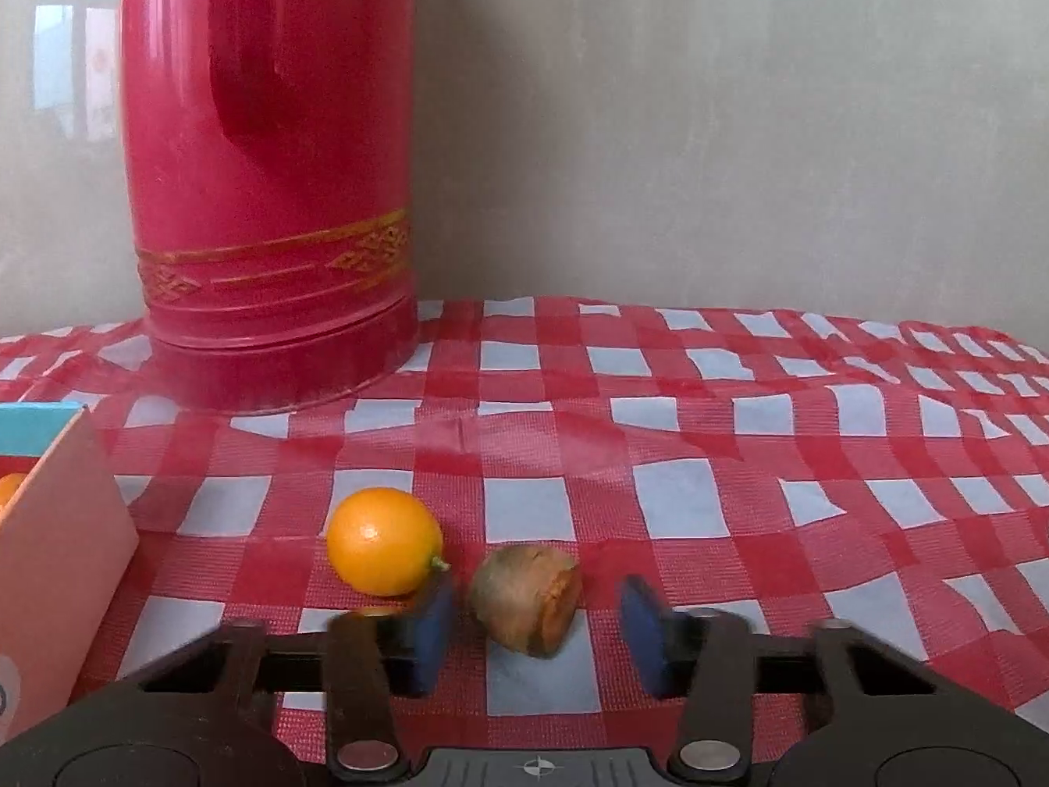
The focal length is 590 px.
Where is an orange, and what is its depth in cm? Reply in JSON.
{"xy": [385, 543], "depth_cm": 15.3}
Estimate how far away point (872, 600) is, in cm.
17.2
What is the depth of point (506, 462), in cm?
22.4
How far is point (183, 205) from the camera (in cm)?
19.1
